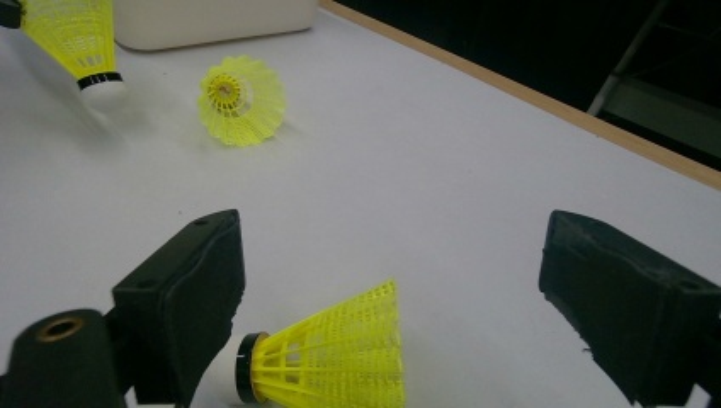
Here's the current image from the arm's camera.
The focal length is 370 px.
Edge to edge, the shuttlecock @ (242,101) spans six centimetres.
